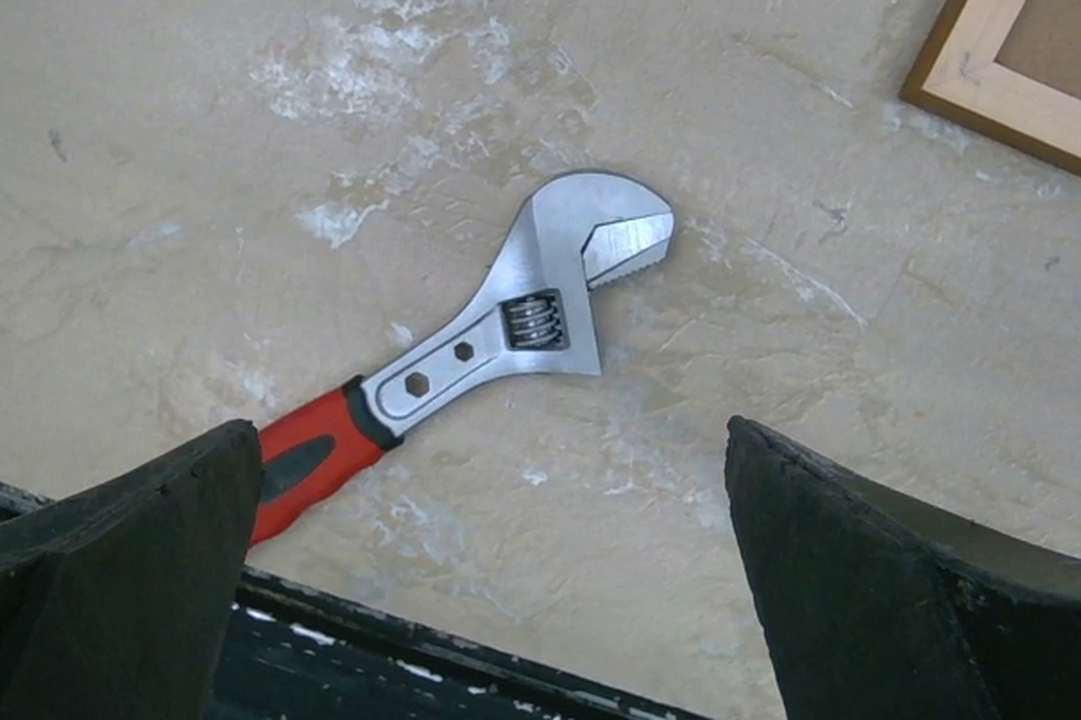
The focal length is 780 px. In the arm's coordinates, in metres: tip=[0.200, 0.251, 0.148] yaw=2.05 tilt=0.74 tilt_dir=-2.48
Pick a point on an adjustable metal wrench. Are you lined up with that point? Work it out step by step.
Adjustable metal wrench: at (589, 231)
Spot straight below the gripper: (553, 354)
Gap right in the picture ≈ 0.012 m
Gap up in the picture ≈ 0.041 m
Picture right, in the arm's axes = (cos(yaw), sin(yaw)) = (cos(2.05), sin(2.05)) = (-0.461, 0.887)
Picture up, in the arm's axes = (-sin(yaw), cos(yaw)) = (-0.887, -0.461)
Move = gap right * picture right + gap up * picture up = 0.012 * (-0.461, 0.887) + 0.041 * (-0.887, -0.461) = (-0.042, -0.008) m
New position = tip + move = (0.200, 0.251) + (-0.042, -0.008) = (0.158, 0.243) m
Distance to move = sqrt((-0.042)^2 + (-0.008)^2) = 0.043 m
Lined up (within 0.02 m)? 0.043 >= 0.02, so no
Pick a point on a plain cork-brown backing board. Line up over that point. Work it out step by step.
Plain cork-brown backing board: at (1080, 63)
Spot straight below the gripper: (553, 354)
Gap right in the picture ≈ 0.160 m
Gap up in the picture ≈ 0.091 m
Picture right, in the arm's axes = (cos(yaw), sin(yaw)) = (cos(2.05), sin(2.05)) = (-0.461, 0.887)
Picture up, in the arm's axes = (-sin(yaw), cos(yaw)) = (-0.887, -0.461)
Move = gap right * picture right + gap up * picture up = 0.160 * (-0.461, 0.887) + 0.091 * (-0.887, -0.461) = (-0.154, 0.100) m
New position = tip + move = (0.200, 0.251) + (-0.154, 0.100) = (0.046, 0.351) m
Distance to move = sqrt((-0.154)^2 + 0.100^2) = 0.184 m
Lined up before moving (within 0.02 m)? 0.184 >= 0.02, so no
